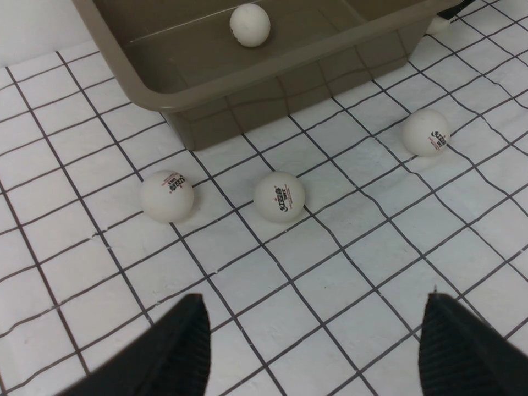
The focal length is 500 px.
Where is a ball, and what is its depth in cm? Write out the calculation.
Location: (167, 196)
Opposite edges: (140, 196), (194, 196)
Span in pixels = 194 - 140 = 54 px
Actual span ≈ 3.9 cm
Distance = focal length * actual span / span in pixels = 500 * 3.9 / 54 = 36.1 cm
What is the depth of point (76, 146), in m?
0.432
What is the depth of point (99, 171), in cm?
41.7
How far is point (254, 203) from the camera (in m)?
0.404
